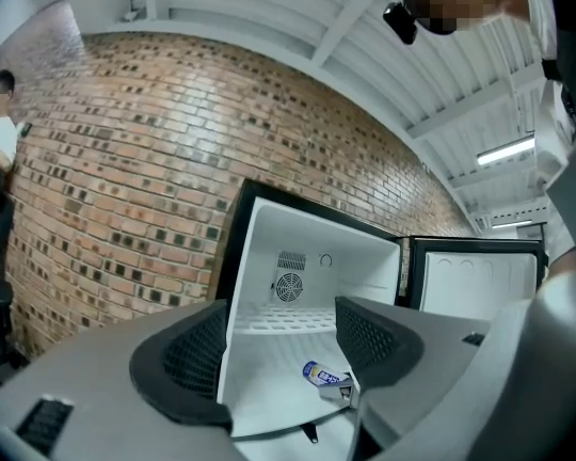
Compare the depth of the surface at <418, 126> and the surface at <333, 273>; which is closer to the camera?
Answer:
the surface at <333, 273>
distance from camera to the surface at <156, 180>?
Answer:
about 54.4 cm
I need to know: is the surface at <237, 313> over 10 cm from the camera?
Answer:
yes
